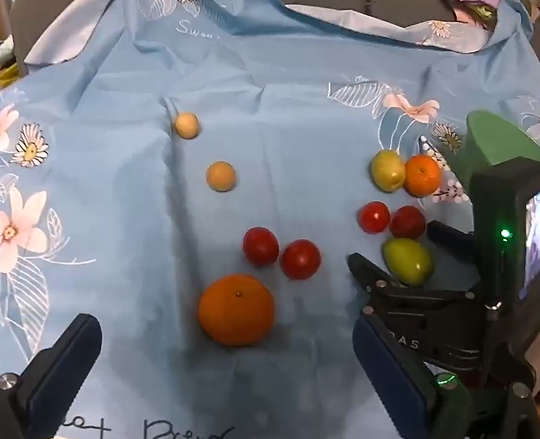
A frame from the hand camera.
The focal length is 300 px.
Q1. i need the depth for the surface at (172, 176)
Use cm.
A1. Approximately 23 cm.

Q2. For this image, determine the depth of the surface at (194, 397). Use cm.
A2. 14 cm, roughly.

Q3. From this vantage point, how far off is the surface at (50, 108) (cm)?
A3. Depth: 29 cm.

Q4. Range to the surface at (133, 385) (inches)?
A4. That's 6 in.

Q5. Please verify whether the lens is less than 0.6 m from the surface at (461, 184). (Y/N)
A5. Y

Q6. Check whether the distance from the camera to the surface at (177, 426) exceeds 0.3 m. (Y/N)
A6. N

